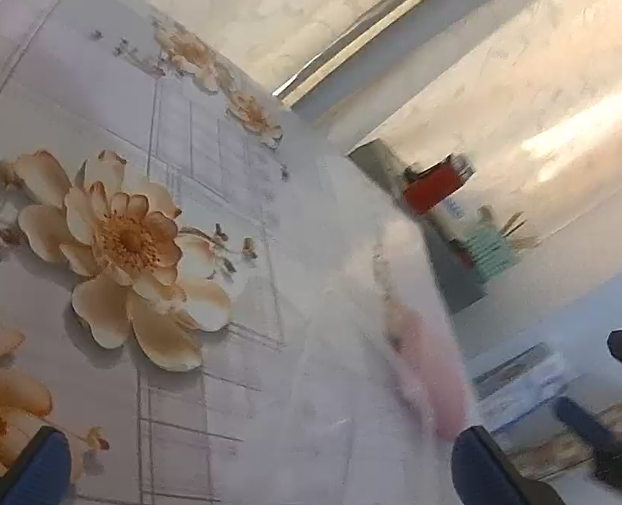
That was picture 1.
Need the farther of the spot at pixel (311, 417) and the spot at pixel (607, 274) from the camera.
The spot at pixel (607, 274)
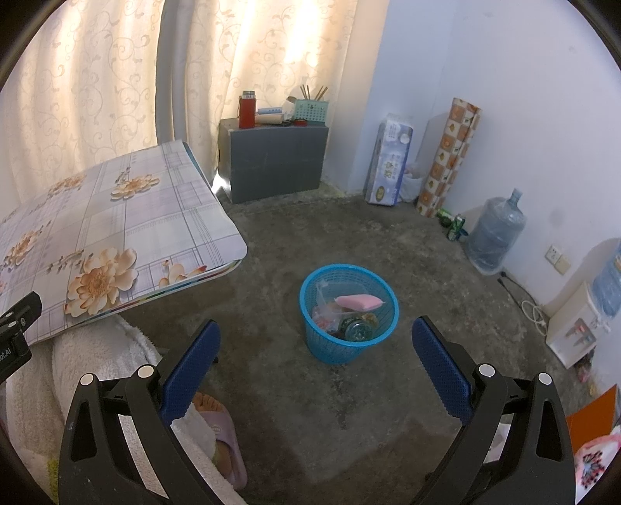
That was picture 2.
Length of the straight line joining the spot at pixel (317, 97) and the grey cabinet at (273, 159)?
399 mm
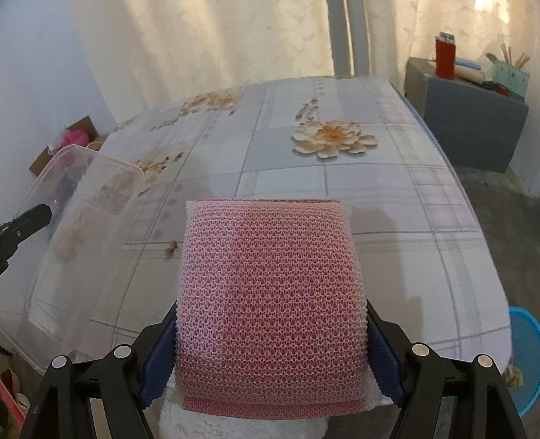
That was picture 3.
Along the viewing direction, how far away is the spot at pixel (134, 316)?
176 mm
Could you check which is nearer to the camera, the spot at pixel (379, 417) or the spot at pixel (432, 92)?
The spot at pixel (379, 417)
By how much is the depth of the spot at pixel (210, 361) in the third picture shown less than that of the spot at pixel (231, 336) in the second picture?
544 mm
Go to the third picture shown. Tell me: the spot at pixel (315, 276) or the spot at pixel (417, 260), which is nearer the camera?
The spot at pixel (315, 276)
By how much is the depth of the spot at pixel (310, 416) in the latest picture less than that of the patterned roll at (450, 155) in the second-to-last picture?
988 mm
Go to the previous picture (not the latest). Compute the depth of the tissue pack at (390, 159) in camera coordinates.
1160 mm
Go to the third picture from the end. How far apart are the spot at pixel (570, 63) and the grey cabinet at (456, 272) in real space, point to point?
680 mm
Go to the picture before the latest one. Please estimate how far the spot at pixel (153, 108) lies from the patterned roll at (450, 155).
1512 mm
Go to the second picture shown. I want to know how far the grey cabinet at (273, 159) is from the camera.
1061 mm
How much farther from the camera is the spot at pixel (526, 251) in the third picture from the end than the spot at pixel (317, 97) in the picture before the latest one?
299 mm
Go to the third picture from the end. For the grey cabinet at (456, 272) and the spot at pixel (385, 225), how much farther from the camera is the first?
708 mm
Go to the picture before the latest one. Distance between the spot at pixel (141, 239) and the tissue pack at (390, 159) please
1208 mm
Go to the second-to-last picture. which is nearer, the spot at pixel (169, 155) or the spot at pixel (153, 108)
The spot at pixel (169, 155)
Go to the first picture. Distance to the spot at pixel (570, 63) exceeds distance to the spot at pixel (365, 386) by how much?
774 mm
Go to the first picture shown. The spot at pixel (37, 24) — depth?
241 mm
